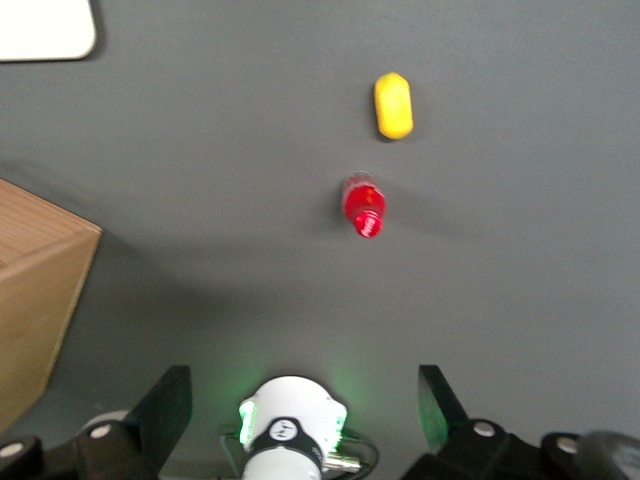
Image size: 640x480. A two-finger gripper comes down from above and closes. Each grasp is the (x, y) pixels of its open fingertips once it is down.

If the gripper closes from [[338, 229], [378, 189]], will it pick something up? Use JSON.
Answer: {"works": true}

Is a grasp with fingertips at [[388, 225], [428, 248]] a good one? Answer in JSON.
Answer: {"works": false, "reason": "misses"}

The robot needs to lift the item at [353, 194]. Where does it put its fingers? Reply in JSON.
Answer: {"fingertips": [[340, 229], [386, 196]]}

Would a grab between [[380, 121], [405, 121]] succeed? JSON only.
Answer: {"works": false, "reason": "too_narrow"}

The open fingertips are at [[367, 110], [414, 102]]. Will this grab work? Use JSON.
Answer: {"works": true}

